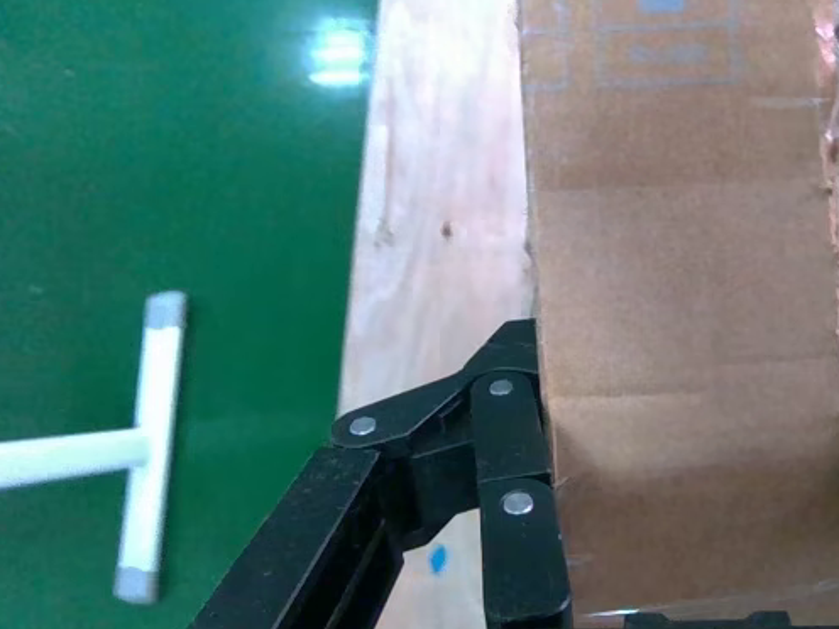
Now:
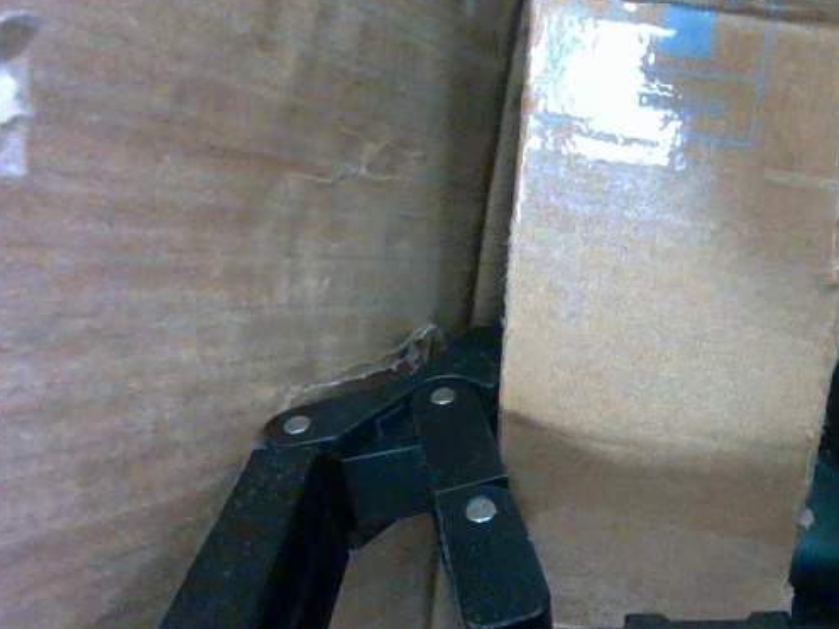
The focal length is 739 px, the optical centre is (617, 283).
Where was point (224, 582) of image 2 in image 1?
on the gripper
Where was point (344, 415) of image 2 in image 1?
on the gripper
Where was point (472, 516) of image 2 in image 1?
on the gripper
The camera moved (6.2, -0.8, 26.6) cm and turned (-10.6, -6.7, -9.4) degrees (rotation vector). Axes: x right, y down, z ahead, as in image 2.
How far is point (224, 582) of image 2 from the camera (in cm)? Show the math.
Match in image 1: it moves with the camera, so can't triangulate
Depth by eye ≈ 8.4 cm
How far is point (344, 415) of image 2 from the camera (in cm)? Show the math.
Match in image 1: it moves with the camera, so can't triangulate
Depth by eye ≈ 11.7 cm
